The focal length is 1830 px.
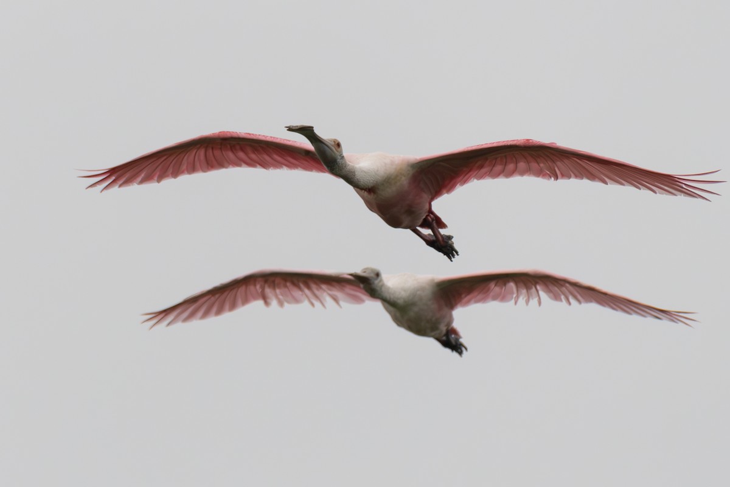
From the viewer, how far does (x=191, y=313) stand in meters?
22.3

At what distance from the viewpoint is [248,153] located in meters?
23.3

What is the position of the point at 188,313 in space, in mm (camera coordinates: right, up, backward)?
(-2139, -854, -22281)

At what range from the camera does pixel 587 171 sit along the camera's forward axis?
2153 cm

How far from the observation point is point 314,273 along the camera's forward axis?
21766mm

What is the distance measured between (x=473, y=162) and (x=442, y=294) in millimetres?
1768

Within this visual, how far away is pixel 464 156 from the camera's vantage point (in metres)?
21.8

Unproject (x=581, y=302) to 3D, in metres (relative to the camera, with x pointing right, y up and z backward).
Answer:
(2.45, -0.67, -20.81)

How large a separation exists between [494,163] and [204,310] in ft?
13.0

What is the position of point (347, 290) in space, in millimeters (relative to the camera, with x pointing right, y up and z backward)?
(-219, -575, -22359)

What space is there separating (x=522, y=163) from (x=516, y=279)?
1687 millimetres

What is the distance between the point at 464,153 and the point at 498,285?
1615 mm

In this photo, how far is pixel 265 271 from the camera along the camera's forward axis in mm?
21812

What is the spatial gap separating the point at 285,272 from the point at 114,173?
261 centimetres

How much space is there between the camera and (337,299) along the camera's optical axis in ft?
73.4

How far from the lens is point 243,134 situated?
22.8 metres

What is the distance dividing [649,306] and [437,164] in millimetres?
3357

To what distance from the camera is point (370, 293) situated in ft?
68.4
